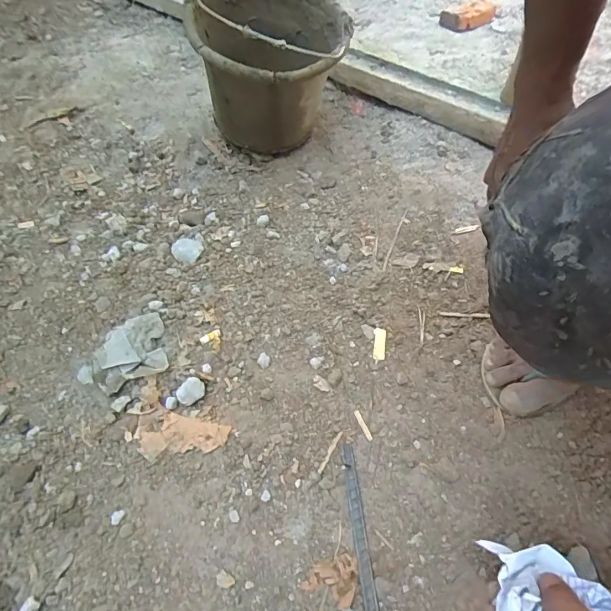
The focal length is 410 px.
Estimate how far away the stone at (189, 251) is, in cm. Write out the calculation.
Opposite edges: (170, 249), (204, 249)
Real size ≈ 5.6 cm
Apparent size = 204 - 170 = 34 px
Distance from the camera = focal length * real size / apparent size = 410 * 5.6 / 34 = 67.5 cm
